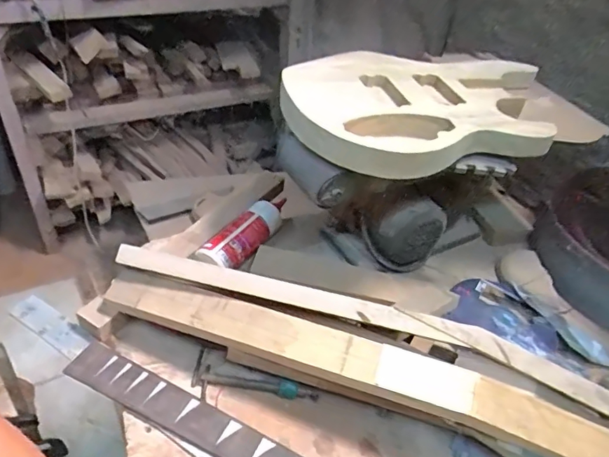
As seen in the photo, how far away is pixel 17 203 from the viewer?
189.5 centimetres

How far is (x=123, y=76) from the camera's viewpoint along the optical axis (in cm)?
152.0

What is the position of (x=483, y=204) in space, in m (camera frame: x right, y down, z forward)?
(0.363, -0.049, 0.992)

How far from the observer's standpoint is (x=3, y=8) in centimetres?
115.9

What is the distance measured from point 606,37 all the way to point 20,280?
181.3 centimetres

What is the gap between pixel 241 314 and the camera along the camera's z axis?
0.671 metres

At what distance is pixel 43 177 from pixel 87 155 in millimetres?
154

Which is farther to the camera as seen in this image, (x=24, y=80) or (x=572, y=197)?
(x=24, y=80)

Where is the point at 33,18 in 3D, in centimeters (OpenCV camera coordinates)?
(-65.6, -50.8, 118.2)

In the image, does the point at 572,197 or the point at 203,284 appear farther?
the point at 572,197

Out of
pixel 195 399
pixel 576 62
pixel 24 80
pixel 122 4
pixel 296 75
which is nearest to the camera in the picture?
pixel 195 399

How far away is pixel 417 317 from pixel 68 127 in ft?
4.140

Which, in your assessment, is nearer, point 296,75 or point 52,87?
point 296,75

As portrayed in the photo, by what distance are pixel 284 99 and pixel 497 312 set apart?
49.3 cm

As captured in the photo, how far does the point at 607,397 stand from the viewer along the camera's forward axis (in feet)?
1.990

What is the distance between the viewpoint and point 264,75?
1670 mm

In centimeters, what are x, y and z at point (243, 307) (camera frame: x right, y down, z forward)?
(-8.5, 10.9, 67.7)

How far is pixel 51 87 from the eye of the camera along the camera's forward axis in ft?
4.361

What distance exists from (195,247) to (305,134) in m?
0.313

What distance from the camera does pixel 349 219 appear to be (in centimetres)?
90.1

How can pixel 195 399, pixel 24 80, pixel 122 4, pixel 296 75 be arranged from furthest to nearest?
pixel 24 80
pixel 122 4
pixel 296 75
pixel 195 399

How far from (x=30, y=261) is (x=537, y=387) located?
68.83 inches

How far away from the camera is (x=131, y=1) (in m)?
1.225
